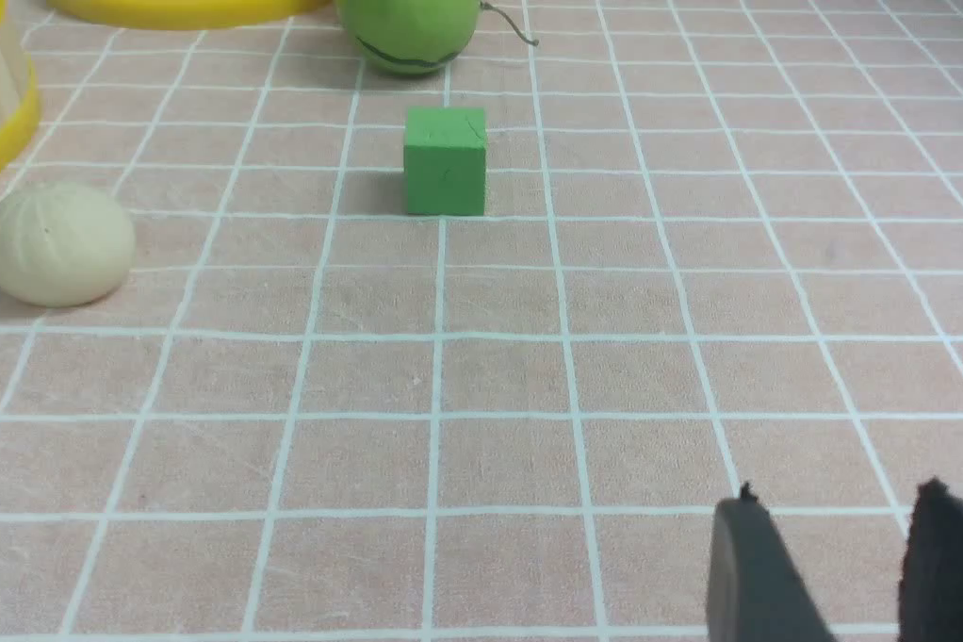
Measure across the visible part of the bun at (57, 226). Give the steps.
True size ≈ 4.6 cm
Opposite edges: (57, 181), (57, 307)
Size in the image = 307 - 181 = 126 px
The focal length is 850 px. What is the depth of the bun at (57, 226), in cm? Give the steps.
Distance = focal length × true size / size in the image = 850 × 4.6 / 126 = 31.0 cm
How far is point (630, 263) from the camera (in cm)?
35.2
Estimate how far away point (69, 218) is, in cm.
30.5
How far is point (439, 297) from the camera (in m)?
0.333
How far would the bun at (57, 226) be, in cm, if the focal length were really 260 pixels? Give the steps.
Distance = focal length × true size / size in the image = 260 × 4.6 / 126 = 9.5 cm
